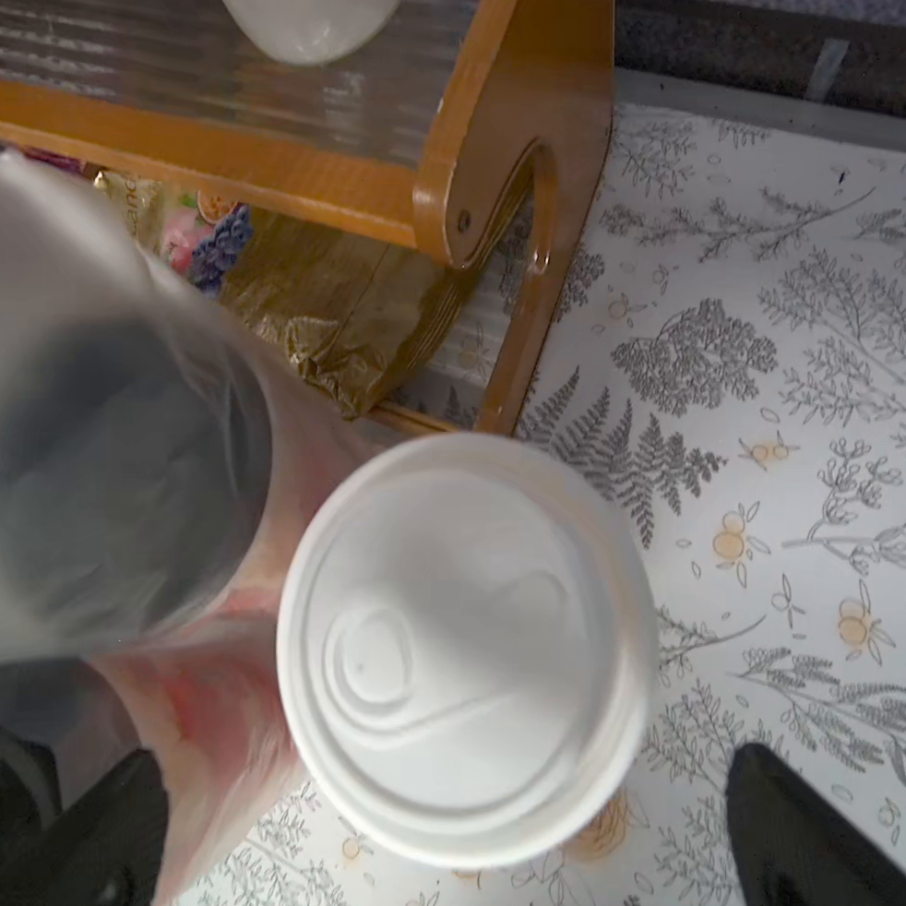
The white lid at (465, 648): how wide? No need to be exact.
approximately 0.09 m
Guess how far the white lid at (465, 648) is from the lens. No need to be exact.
approximately 0.13 m
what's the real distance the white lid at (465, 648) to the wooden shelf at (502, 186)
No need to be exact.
approximately 0.14 m
